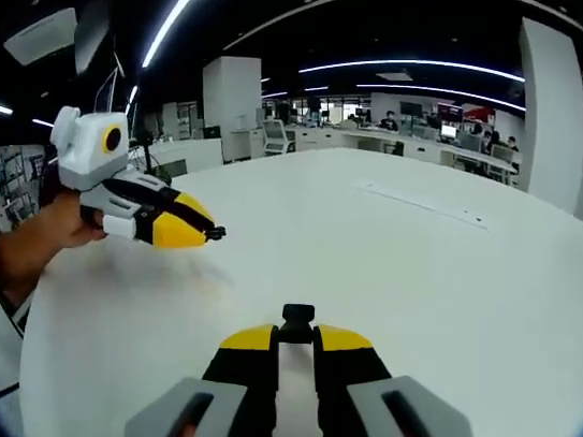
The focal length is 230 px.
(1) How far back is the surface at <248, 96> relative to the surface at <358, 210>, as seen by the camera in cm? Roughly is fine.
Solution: Approximately 404 centimetres
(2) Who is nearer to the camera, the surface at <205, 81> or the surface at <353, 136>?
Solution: The surface at <353, 136>
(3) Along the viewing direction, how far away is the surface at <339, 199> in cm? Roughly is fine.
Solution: Approximately 38 centimetres
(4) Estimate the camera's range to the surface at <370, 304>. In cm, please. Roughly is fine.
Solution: Approximately 17 centimetres
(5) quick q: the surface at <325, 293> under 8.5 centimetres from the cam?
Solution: No
